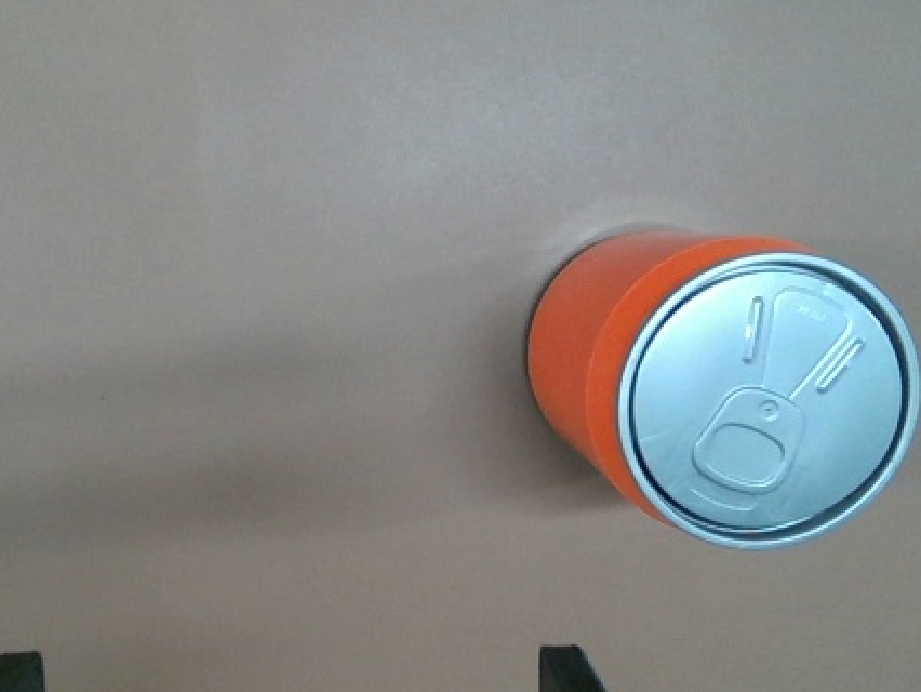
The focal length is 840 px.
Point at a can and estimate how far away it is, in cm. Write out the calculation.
Pixel: (736, 375)
Edges: (656, 515), (786, 241)
Size in the image = √((786 − 656)² + (515 − 241)²) = 303 px
Physical size ≈ 16.4 cm
Distance = focal length × physical size / size in the image = 840 × 16.4 / 303 = 45.5 cm
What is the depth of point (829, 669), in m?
0.695
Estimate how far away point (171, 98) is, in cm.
62.4
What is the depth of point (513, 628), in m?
0.693
